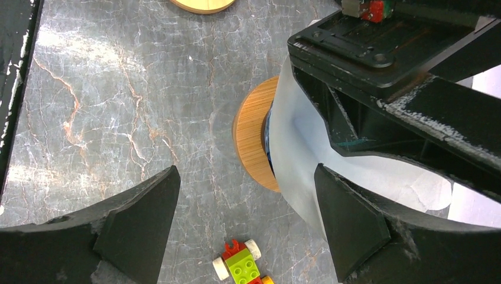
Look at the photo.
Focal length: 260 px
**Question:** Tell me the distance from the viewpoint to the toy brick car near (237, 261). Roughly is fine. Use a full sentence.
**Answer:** The camera is separated from the toy brick car near (237, 261) by 31 cm.

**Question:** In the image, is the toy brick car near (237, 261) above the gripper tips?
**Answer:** No.

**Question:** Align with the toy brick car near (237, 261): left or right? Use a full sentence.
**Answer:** Relative to the end effector, the toy brick car near (237, 261) falls on the left.

